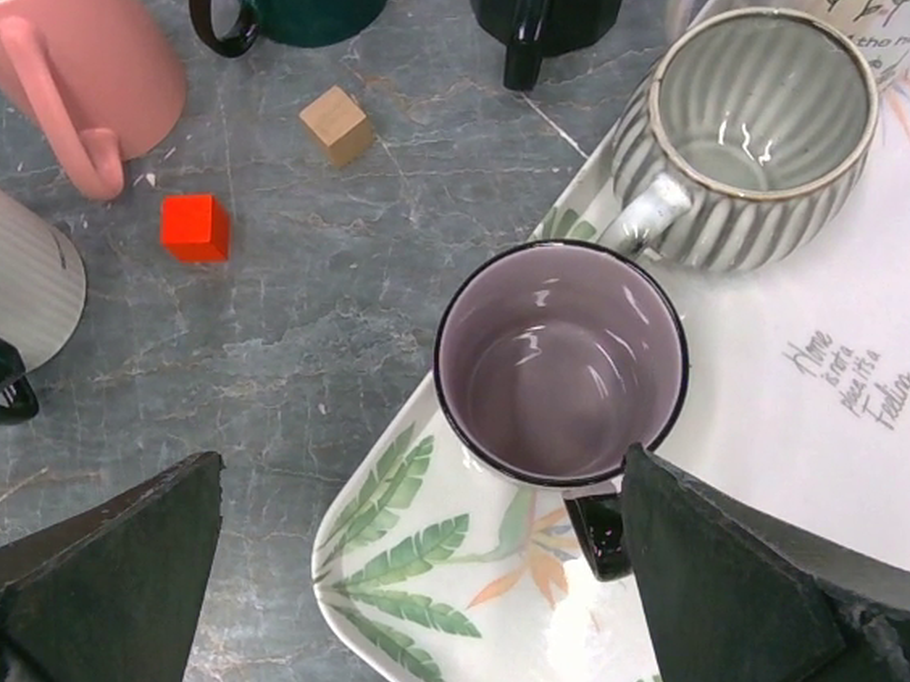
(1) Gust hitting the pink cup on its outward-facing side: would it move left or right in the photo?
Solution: Right.
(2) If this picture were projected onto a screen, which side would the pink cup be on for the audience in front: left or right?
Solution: Left.
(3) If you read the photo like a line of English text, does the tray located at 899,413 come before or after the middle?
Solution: After.
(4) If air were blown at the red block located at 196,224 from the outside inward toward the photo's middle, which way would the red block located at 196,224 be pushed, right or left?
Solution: Right.
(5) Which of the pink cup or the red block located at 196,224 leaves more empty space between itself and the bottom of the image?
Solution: The pink cup.
